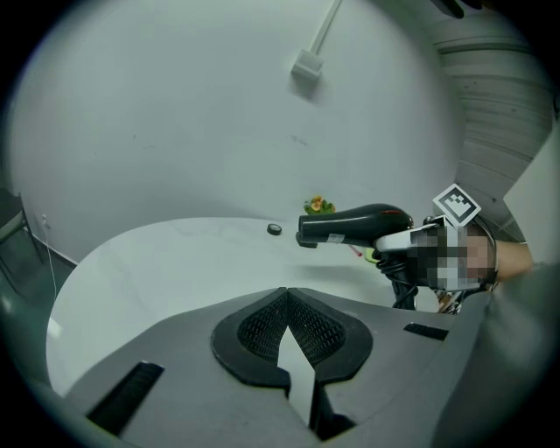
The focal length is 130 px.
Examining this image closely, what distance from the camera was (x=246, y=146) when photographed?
0.380 meters

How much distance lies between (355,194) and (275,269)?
1.658ft

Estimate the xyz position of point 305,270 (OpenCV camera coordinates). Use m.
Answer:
(0.058, 0.118, 0.324)

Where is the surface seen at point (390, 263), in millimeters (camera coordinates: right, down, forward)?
(177, 65, 179)

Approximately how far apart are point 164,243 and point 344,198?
0.651 metres

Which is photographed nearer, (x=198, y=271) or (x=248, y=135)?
(x=198, y=271)

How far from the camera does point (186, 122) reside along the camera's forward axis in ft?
0.963

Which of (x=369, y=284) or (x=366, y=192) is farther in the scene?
(x=366, y=192)

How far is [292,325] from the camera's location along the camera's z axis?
9.4 cm

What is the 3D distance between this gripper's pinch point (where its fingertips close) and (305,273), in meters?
0.221

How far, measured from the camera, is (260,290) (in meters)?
0.236

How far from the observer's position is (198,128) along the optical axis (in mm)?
314

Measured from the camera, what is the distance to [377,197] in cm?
60.3

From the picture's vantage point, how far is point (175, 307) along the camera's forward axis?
0.149 m

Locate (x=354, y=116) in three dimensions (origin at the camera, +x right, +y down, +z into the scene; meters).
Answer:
(0.278, -0.418, 0.392)

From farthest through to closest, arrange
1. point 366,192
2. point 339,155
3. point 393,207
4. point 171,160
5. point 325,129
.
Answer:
point 366,192 > point 339,155 > point 325,129 > point 171,160 > point 393,207

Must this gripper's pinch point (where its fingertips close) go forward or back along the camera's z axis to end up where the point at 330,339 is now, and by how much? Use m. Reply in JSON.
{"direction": "back", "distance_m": 0.051}

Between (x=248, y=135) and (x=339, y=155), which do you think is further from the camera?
(x=339, y=155)

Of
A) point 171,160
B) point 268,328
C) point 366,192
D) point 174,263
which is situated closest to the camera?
point 268,328

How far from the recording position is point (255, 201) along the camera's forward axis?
47.2cm

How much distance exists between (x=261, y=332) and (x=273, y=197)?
44.5cm

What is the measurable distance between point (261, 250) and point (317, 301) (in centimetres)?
27.1

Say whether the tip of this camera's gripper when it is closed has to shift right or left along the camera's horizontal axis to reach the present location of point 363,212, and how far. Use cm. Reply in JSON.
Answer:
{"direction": "right", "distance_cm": 12.3}

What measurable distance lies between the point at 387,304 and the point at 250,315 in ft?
1.320

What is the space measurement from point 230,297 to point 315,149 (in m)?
0.503

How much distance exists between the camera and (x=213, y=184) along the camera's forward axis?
0.406 meters

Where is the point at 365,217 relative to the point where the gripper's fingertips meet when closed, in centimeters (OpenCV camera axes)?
(12.3, -6.5, 8.1)
